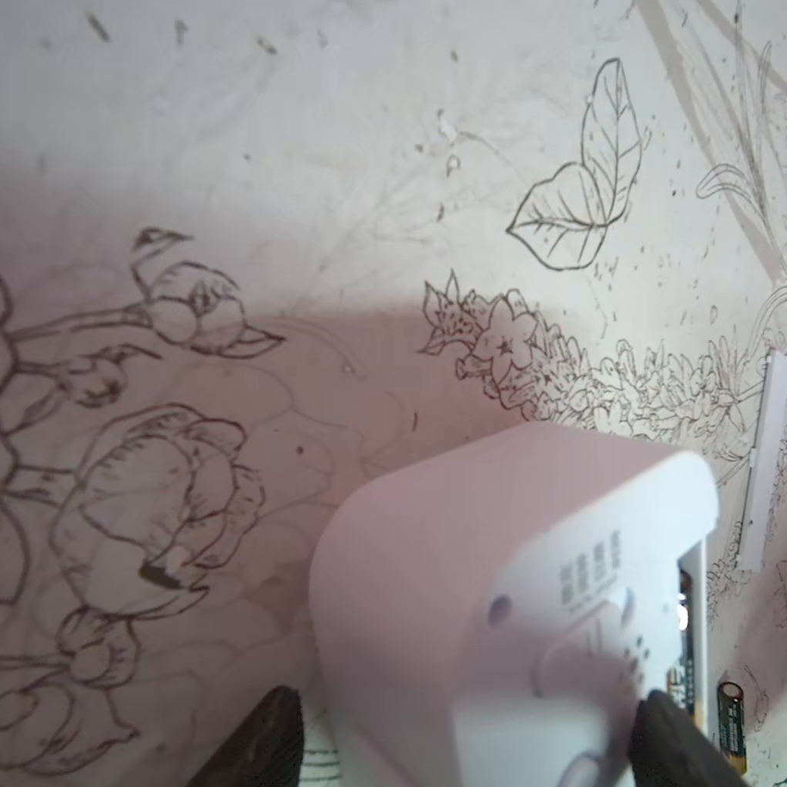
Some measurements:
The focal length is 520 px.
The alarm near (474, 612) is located 1.6 in from the end effector's fingertips.
